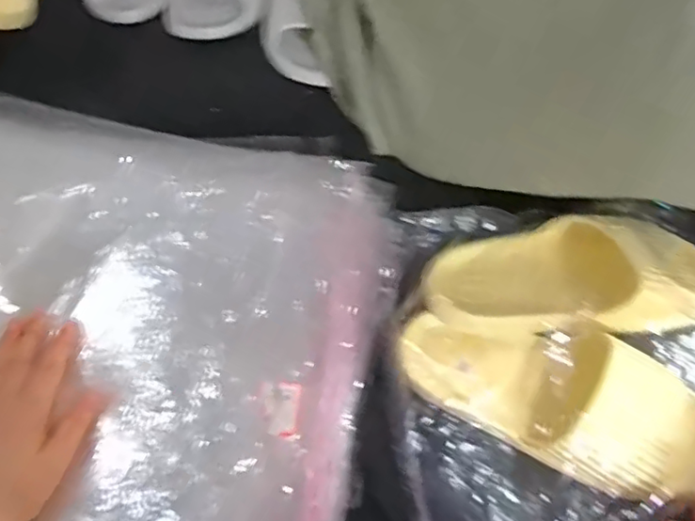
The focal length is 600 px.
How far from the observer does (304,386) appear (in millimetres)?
441

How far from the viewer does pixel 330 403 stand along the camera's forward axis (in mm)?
442

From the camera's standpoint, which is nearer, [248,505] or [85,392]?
[248,505]

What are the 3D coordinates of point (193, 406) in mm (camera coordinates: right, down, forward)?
(-114, 107, 442)

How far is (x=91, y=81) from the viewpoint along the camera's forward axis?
0.608 meters

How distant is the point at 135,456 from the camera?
434mm

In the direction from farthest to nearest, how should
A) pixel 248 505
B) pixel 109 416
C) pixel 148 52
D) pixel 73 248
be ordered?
1. pixel 148 52
2. pixel 73 248
3. pixel 109 416
4. pixel 248 505

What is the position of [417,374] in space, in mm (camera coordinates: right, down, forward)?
(56, 92, 491)

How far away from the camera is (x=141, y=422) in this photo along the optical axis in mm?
443

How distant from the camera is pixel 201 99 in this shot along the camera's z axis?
0.622 m

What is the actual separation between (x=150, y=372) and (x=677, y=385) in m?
0.388

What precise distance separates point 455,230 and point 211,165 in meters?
0.222

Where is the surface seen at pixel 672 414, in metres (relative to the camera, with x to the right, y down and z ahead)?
(0.234, 0.110, 0.439)

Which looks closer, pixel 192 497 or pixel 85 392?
pixel 192 497

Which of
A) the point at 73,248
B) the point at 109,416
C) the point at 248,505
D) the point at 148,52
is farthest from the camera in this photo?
the point at 148,52

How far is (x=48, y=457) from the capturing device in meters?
0.440

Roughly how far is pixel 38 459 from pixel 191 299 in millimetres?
156

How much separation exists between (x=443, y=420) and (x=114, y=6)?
0.569m

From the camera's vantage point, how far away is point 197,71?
0.635 m

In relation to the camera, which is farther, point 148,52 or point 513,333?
point 148,52

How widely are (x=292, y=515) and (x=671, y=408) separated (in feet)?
0.911

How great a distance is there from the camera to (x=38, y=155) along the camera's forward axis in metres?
0.513

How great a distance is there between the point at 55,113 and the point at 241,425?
34.5cm
